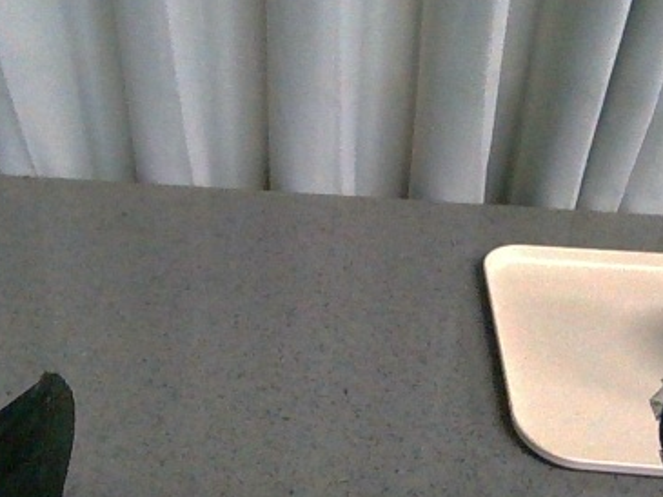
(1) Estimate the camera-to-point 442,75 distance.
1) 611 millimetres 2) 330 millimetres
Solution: 1) 611 millimetres
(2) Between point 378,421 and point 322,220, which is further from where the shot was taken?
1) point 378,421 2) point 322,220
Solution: 2) point 322,220
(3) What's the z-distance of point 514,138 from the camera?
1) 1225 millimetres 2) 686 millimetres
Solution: 2) 686 millimetres
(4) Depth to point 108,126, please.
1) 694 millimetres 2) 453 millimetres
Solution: 1) 694 millimetres
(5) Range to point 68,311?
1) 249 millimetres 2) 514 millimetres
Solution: 2) 514 millimetres
